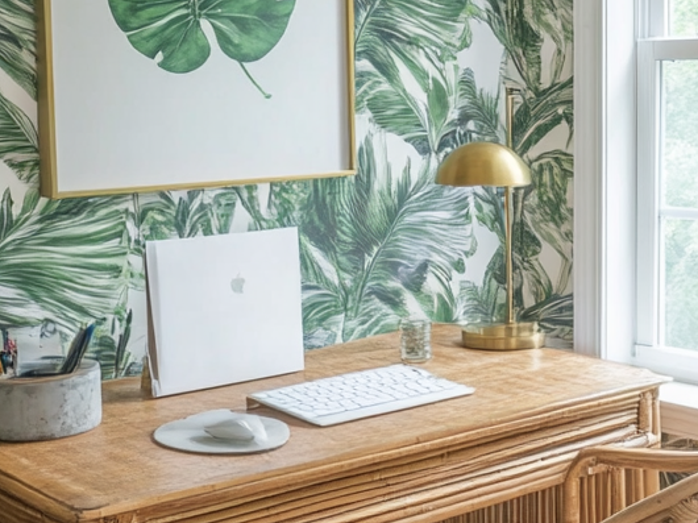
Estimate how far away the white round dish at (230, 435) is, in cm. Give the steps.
Edge pixels: (152, 433), (290, 434)
Physical span: about 22.4 cm
Apparent span = sqrt((290 - 152)^2 + (434 - 433)^2) = 138 px
Focal length: about 1260 px
Distance = focal length * physical span / apparent span = 1260 * 22.4 / 138 = 204.5 cm
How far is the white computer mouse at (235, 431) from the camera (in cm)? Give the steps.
Edge pixels: (203, 426), (266, 432)
Physical span: about 10.2 cm
Apparent span = sqrt((266 - 203)^2 + (432 - 426)^2) = 63 px
Distance = focal length * physical span / apparent span = 1260 * 10.2 / 63 = 204.0 cm
